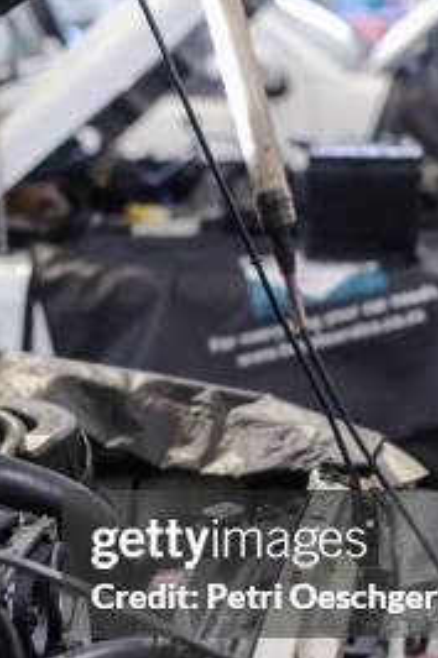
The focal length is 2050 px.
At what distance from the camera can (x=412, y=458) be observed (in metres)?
3.63

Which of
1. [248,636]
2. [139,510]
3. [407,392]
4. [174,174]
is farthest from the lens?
[174,174]

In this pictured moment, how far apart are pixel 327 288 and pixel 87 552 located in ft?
8.33

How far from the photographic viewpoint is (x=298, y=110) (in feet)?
29.8

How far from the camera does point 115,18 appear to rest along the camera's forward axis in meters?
6.04

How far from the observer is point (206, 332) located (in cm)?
567

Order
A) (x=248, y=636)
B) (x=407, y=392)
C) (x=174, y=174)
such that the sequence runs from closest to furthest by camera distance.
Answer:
1. (x=248, y=636)
2. (x=407, y=392)
3. (x=174, y=174)

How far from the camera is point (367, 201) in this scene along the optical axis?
5882mm

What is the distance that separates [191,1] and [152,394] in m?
2.21

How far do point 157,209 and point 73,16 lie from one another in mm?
2425

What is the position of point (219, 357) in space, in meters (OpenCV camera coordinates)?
(0.00, 0.08, 5.63)

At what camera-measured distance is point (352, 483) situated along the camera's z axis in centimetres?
314

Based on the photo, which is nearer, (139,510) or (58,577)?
(58,577)

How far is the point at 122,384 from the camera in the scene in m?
4.09

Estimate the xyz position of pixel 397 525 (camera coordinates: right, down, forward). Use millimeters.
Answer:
(273, 301, 3153)

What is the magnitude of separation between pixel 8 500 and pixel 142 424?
784mm

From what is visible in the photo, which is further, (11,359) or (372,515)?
(11,359)

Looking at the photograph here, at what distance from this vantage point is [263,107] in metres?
2.99

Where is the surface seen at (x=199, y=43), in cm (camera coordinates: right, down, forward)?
(-7, -106, 762)

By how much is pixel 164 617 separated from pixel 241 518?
408 mm

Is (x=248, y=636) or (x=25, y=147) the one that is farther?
(x=25, y=147)

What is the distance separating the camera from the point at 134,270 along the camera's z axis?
5765mm

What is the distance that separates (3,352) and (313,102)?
16.4ft
